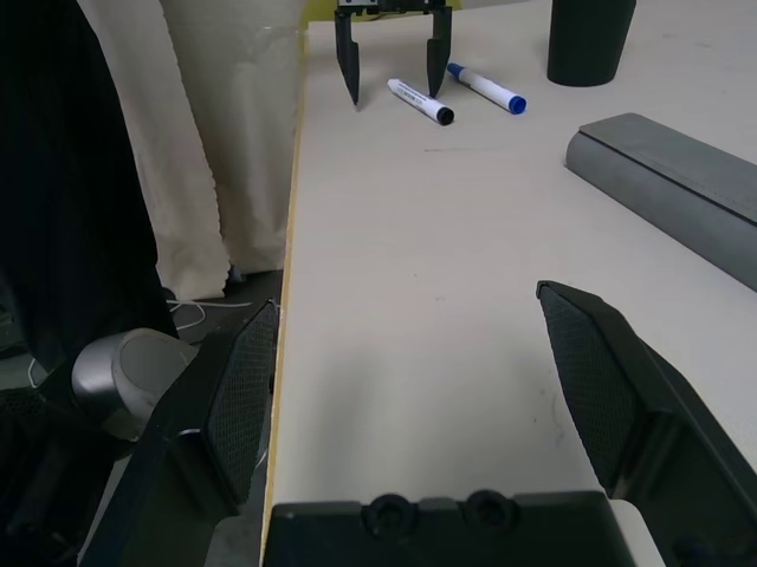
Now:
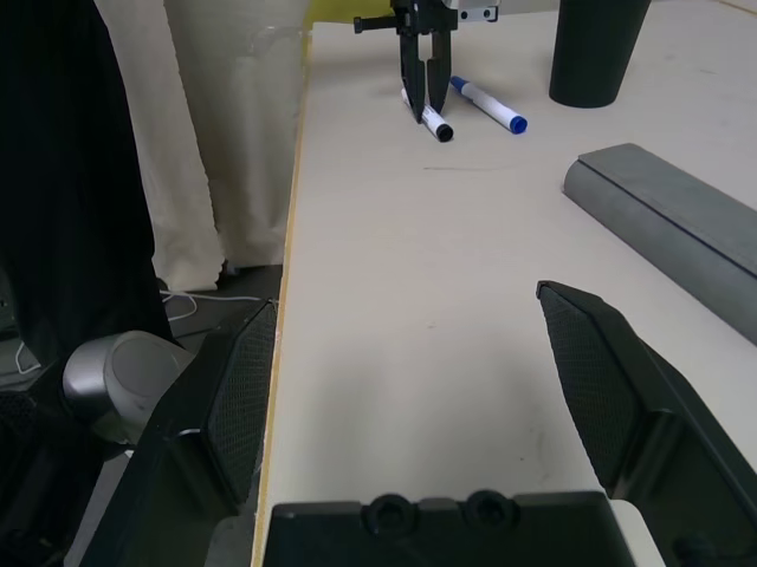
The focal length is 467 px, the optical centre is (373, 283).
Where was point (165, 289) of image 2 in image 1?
[172, 299]
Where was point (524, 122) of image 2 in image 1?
[523, 101]
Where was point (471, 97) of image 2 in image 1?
[468, 82]
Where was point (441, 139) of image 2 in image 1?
[442, 123]
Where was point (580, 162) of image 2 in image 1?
[581, 133]
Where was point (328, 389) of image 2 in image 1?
[334, 361]
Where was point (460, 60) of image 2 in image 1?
[458, 46]
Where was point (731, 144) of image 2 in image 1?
[735, 112]
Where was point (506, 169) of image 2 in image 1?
[507, 147]
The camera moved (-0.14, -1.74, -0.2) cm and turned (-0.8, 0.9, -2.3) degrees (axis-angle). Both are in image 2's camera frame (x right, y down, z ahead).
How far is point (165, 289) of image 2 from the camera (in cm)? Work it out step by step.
Same point in image 1: (172, 299)
Lens distortion: small
Corrected for the turn = (172, 299) rotated by (0.8, -0.9, 2.3) degrees = (163, 284)
Shift in y = 284 − 289 = -5 px, too small to triangulate
Depth by eye ≈ 140.5 cm
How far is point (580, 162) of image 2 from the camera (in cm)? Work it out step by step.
Same point in image 1: (581, 133)
Lens distortion: small
Corrected for the turn = (581, 133) rotated by (0.8, -0.9, 2.3) degrees = (579, 135)
Shift in y = 135 − 162 = -27 px
Pixels from centre = 135 − 283 = -148 px
Depth = (focal length × move down − pixels from centre × move ahead) / shift = (467 × (-1.74) − (-148) × (-0.2)) / (-27) = (-812.58 − 29.6) / (-27) = -842.18 / (-27) = 31.2 cm
